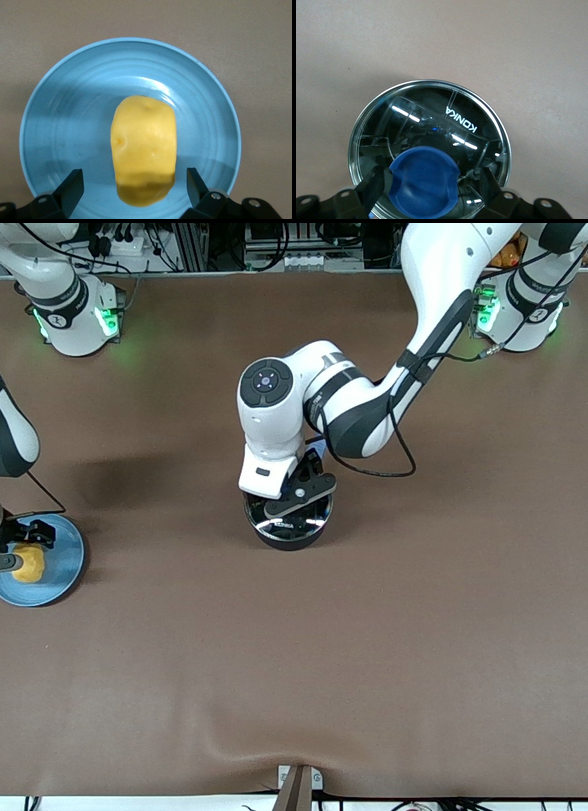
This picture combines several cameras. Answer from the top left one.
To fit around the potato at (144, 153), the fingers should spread 5 cm.
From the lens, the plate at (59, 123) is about 16 cm away.
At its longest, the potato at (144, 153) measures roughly 9 cm.
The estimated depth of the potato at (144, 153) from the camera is 13 cm.
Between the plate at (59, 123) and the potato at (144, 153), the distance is 9 cm.
